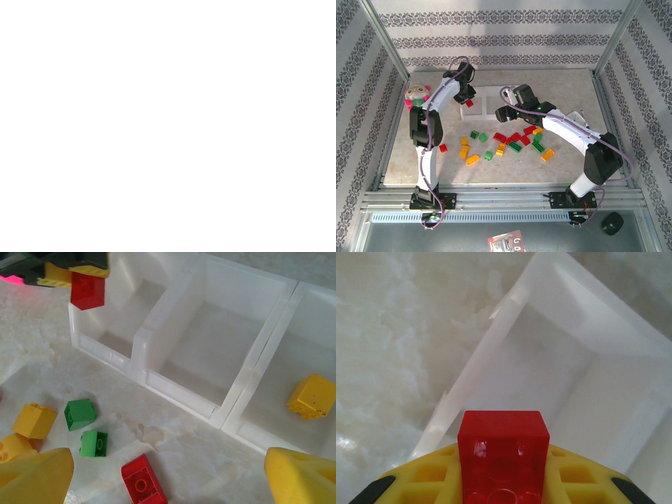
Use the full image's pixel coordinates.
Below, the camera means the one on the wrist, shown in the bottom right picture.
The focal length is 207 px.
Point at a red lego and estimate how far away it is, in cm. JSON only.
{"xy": [503, 451], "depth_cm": 6.5}
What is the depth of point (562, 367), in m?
0.20
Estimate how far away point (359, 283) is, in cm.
16.5
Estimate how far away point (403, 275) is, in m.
0.17
